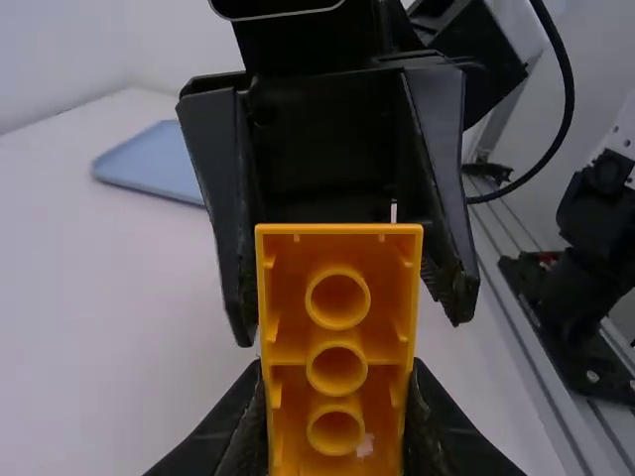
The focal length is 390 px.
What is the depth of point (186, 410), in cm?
26.7
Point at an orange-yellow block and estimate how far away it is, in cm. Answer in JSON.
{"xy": [338, 285], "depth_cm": 8.1}
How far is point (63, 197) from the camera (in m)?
0.431
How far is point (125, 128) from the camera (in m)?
0.632
